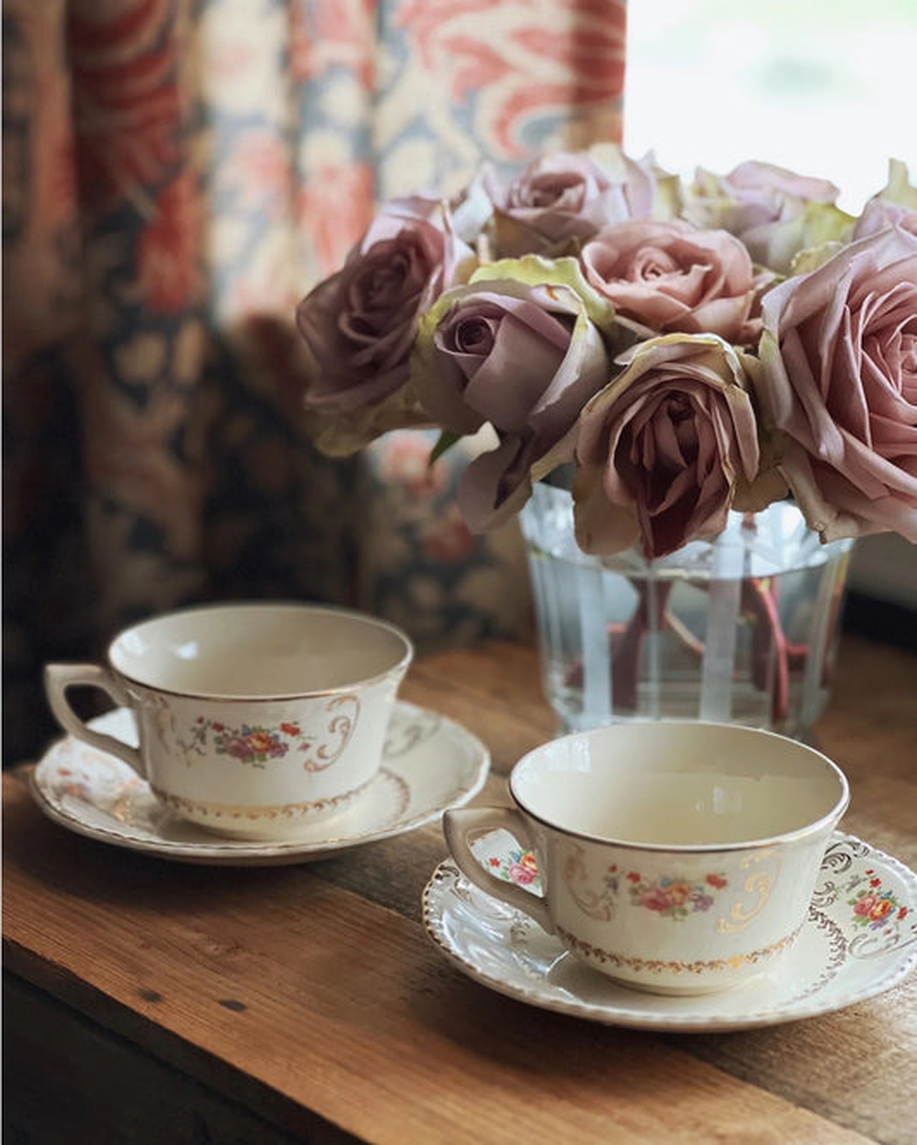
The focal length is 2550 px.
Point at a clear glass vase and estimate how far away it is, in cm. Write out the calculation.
Location: (687, 621)
Opposite edges: (535, 614), (838, 628)
Size in pixels = √((838 − 535)² + (628 − 614)²) = 303 px
True size ≈ 10.6 cm
Distance from the camera = focal length × true size ÷ size in pixels = 2550 × 10.6 ÷ 303 = 89.2 cm
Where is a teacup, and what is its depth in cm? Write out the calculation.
Location: (664, 846)
Opposite edges: (448, 843), (823, 850)
Size in pixels = √((823 − 448)² + (850 − 843)²) = 375 px
True size ≈ 10.6 cm
Distance from the camera = focal length × true size ÷ size in pixels = 2550 × 10.6 ÷ 375 = 72.1 cm
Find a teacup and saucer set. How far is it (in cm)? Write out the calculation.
Location: (253, 738)
Opposite edges: (47, 752), (473, 738)
Size in pixels = √((473 − 47)² + (752 − 738)²) = 426 px
True size ≈ 14.1 cm
Distance from the camera = focal length × true size ÷ size in pixels = 2550 × 14.1 ÷ 426 = 84.4 cm
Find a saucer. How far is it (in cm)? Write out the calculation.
Location: (155, 829)
Opposite edges: (38, 805), (486, 777)
Size in pixels = √((486 − 38)² + (805 − 777)²) = 449 px
True size ≈ 15.1 cm
Distance from the camera = focal length × true size ÷ size in pixels = 2550 × 15.1 ÷ 449 = 85.8 cm
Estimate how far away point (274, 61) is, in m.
1.140
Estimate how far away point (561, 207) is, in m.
0.848
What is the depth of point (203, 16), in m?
1.118
